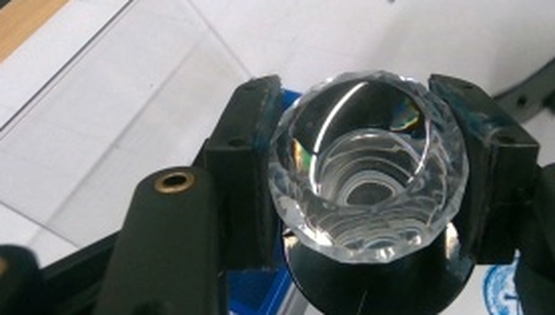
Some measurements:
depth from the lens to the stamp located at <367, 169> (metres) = 0.092
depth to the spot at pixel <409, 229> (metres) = 0.085
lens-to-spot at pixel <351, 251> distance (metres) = 0.086
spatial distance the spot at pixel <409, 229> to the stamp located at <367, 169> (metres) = 0.016
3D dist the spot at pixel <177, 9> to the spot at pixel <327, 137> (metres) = 0.184
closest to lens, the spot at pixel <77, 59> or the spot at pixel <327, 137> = spot at pixel <327, 137>
